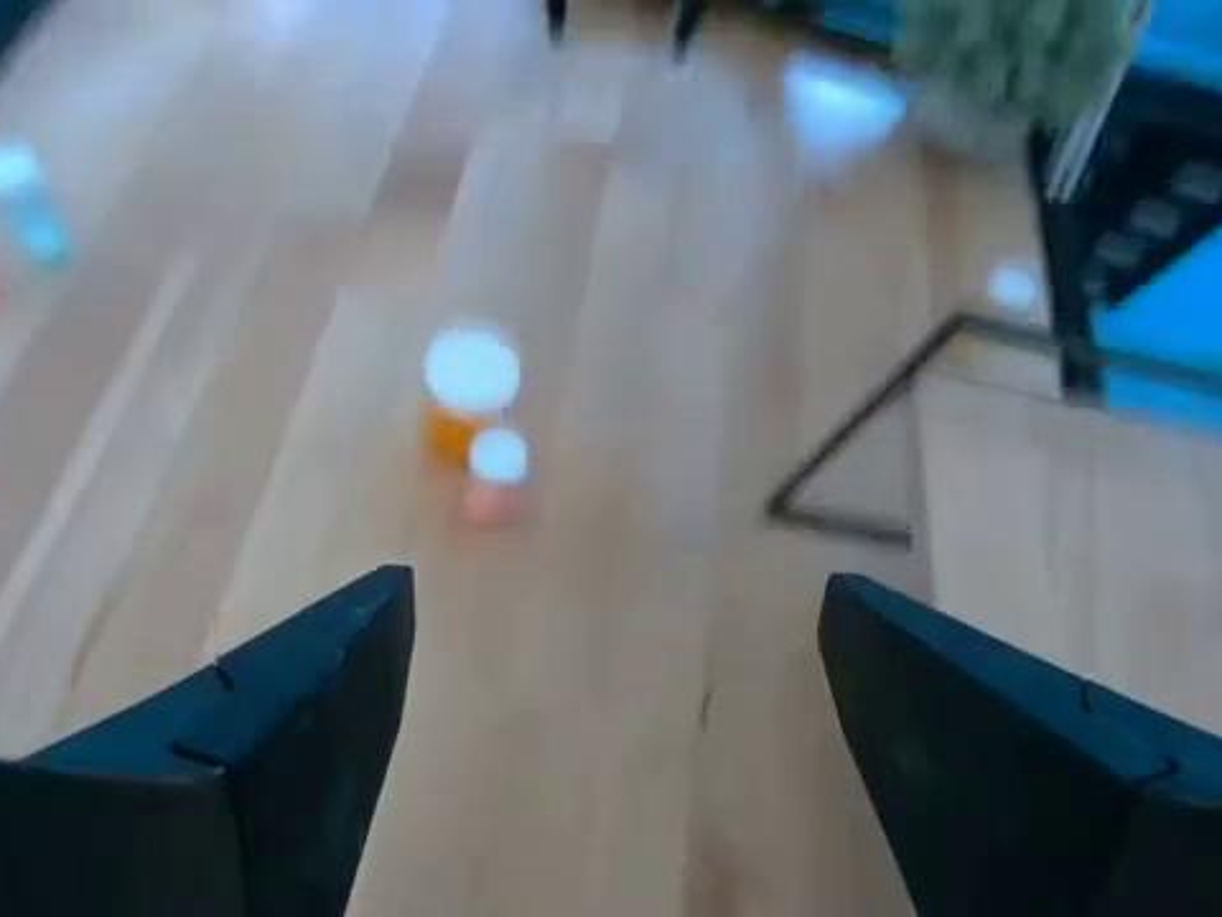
depth at the white cap at pixel (474, 368) (inches) = 15.9
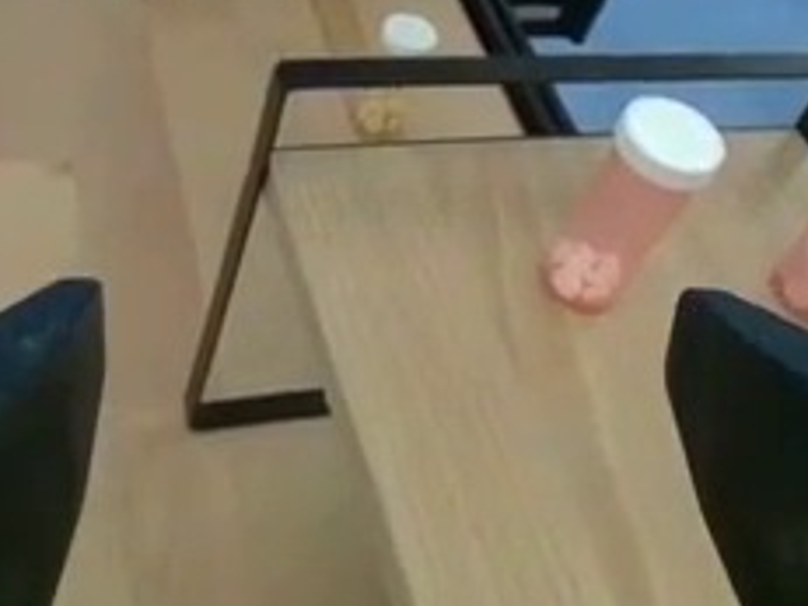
depth at the small pink bottle at pixel (666, 162) (inches) = 11.5
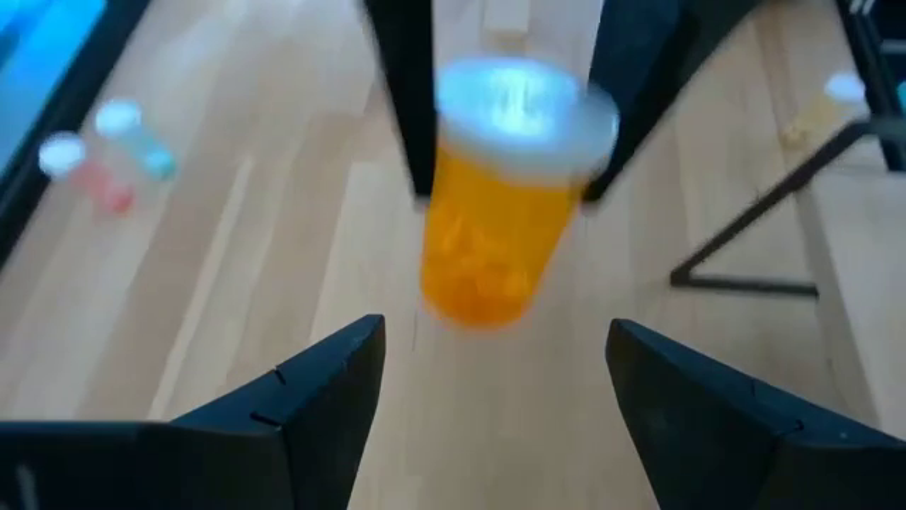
depth at the white cap at pixel (61, 155) (inches) = 12.9
